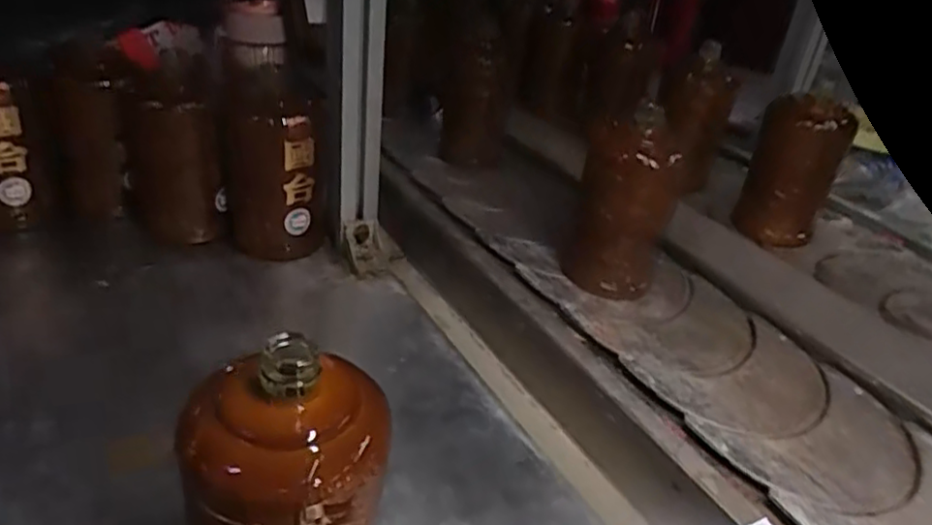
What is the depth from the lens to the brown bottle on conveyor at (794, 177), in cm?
83.7
